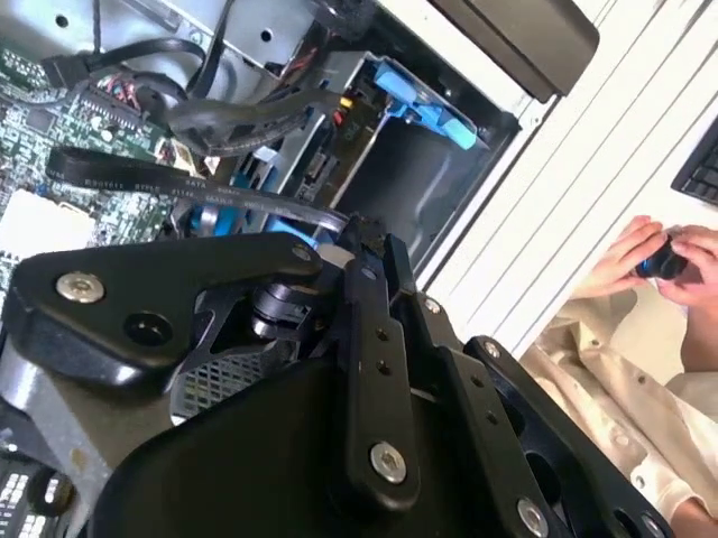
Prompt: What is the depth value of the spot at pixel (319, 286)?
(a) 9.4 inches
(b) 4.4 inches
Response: (b) 4.4 inches

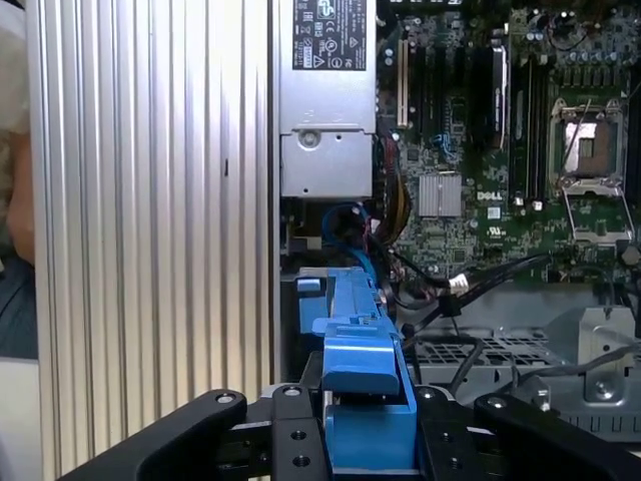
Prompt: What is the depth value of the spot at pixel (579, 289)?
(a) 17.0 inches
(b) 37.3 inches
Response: (a) 17.0 inches

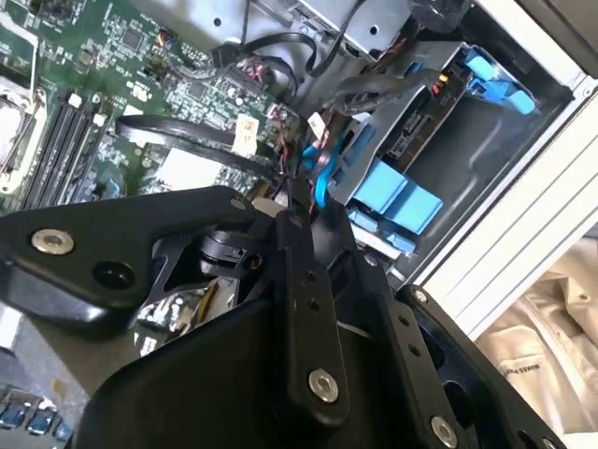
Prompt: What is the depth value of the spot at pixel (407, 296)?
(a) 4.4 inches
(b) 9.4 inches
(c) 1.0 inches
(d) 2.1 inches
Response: (a) 4.4 inches

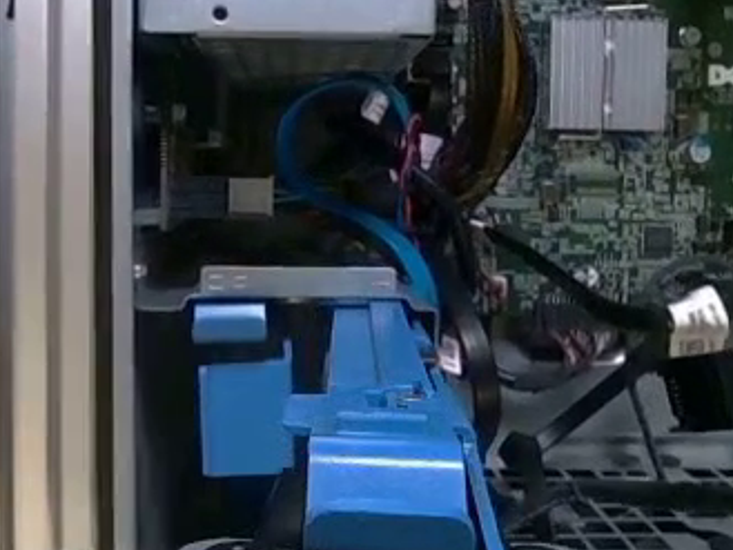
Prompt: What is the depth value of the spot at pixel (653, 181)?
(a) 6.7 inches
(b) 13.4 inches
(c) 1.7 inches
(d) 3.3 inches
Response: (b) 13.4 inches

